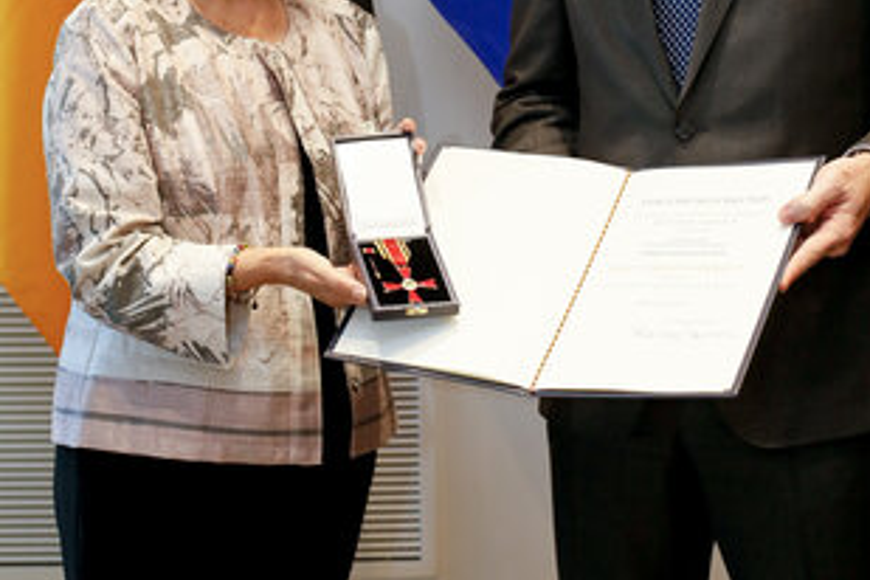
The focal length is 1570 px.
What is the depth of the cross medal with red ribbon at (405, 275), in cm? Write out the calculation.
Opposite edges: (410, 239), (411, 313)
Physical span: about 8.6 cm
Span in pixels = sqrt((411 - 410)^2 + (313 - 239)^2) = 74 px
Depth = focal length * physical span / span in pixels = 1570 * 8.6 / 74 = 182.5 cm
